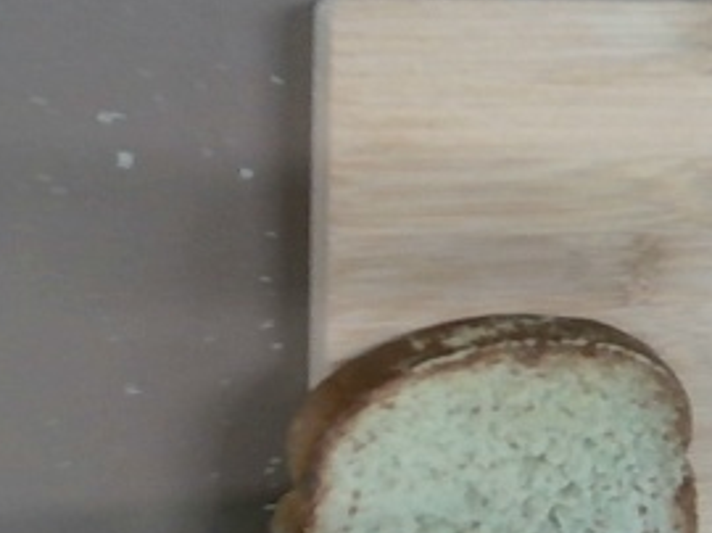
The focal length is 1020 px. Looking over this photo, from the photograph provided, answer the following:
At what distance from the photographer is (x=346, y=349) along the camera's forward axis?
0.248m

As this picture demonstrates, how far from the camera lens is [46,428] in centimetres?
24.7

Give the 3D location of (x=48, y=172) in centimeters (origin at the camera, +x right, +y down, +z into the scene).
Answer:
(-6.9, -2.1, 23.2)

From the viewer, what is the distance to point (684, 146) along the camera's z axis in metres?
0.253

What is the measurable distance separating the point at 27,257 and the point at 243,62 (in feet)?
0.219

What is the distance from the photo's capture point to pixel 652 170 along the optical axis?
25.2cm

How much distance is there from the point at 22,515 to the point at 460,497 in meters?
0.110

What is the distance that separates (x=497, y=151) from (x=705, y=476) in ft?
0.374

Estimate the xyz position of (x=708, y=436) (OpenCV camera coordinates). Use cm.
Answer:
(9.7, 4.7, 27.8)

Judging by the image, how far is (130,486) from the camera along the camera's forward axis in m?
0.257

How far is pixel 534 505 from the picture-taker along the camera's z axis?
0.249 m

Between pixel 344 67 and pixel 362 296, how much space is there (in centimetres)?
5.3

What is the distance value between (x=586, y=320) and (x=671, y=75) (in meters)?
0.062

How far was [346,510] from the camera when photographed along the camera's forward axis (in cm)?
23.6

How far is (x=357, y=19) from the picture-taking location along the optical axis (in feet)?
0.751

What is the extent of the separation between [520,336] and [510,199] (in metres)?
0.033

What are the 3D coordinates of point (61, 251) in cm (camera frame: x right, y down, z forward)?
(-6.8, -0.3, 23.7)

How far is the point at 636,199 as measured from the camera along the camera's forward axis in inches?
9.98
